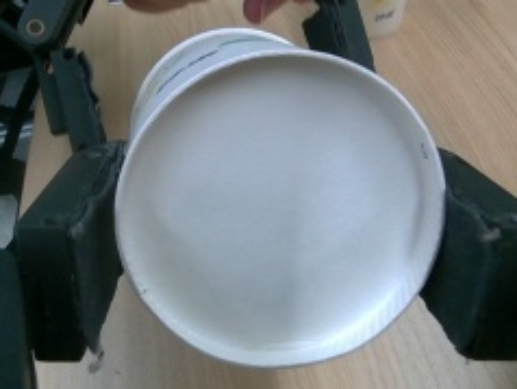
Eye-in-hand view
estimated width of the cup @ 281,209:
6 cm
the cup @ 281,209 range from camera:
8 cm
